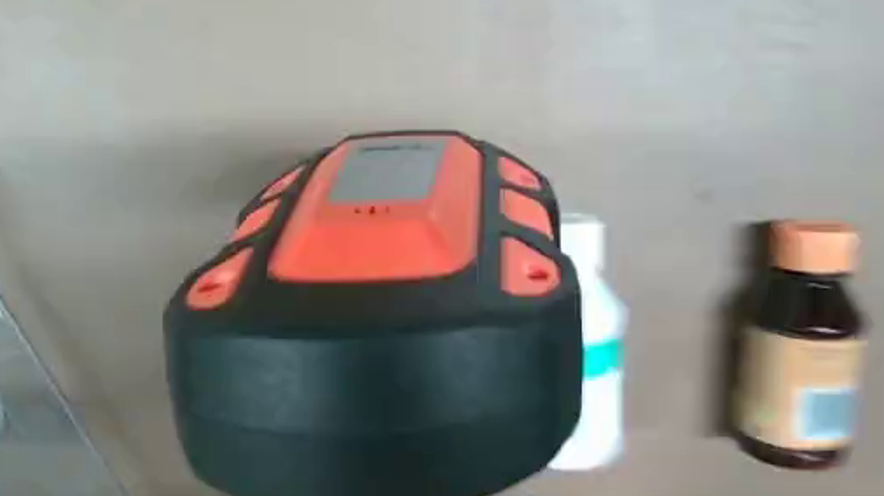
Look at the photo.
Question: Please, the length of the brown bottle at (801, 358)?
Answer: 10.1 cm

